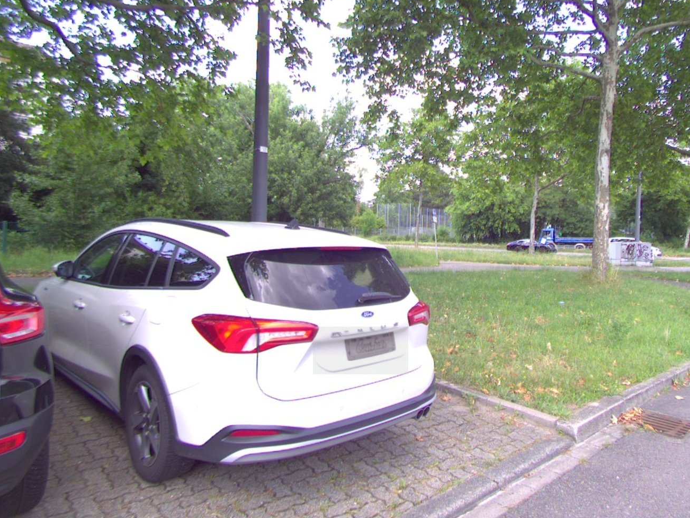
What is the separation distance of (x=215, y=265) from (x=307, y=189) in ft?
78.6

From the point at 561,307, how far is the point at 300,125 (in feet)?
72.2

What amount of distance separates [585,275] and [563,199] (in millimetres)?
54631

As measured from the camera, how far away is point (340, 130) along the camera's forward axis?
27.2 m

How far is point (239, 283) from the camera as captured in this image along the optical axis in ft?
9.48

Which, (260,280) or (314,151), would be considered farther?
(314,151)

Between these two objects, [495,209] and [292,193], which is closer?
[292,193]

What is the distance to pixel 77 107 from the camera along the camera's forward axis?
45.8 feet

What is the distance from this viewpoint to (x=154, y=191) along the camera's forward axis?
22.9 metres

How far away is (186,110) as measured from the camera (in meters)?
12.0

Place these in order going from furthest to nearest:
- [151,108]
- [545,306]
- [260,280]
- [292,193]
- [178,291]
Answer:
[292,193]
[151,108]
[545,306]
[178,291]
[260,280]

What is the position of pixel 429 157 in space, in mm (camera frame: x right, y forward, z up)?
(7139, 43464, 8249)

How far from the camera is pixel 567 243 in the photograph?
5453cm

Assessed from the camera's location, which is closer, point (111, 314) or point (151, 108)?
point (111, 314)

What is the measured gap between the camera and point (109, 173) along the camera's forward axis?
664 inches

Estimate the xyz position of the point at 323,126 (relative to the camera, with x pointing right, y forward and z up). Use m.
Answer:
(-1.06, 27.05, 6.57)

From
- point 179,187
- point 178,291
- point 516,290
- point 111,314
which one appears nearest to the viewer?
point 178,291

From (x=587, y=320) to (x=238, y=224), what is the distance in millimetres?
5731

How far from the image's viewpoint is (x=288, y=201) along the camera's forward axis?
24.7m

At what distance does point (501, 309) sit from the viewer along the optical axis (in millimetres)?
8453

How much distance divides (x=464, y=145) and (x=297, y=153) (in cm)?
1511

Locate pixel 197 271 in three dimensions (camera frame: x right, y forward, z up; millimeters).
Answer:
(-862, 3199, -68)

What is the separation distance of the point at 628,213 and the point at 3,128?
215 ft
